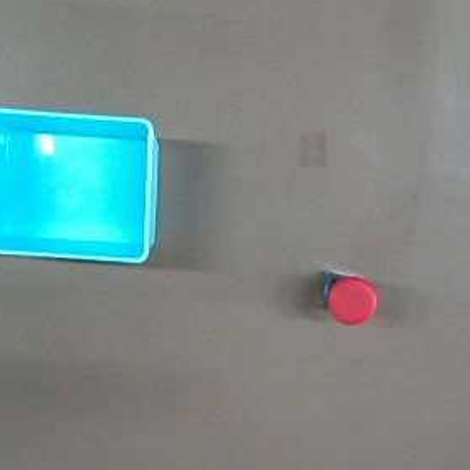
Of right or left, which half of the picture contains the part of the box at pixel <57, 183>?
left
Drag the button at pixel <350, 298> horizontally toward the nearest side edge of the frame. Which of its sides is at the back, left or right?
left
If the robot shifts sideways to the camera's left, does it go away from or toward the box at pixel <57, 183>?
toward
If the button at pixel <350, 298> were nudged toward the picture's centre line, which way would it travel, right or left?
left
